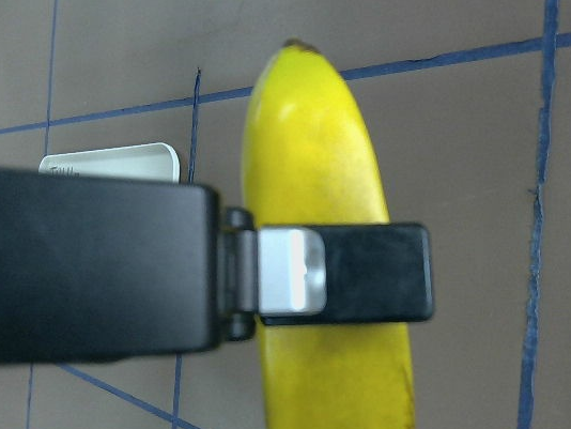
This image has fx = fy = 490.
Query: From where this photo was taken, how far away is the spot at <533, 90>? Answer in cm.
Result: about 36.5 cm
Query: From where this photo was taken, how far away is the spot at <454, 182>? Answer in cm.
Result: about 40.0 cm
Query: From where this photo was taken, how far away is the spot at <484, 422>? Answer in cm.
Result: about 37.4 cm
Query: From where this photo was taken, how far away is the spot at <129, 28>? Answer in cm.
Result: about 72.3 cm
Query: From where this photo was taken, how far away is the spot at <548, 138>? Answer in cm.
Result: about 35.7 cm
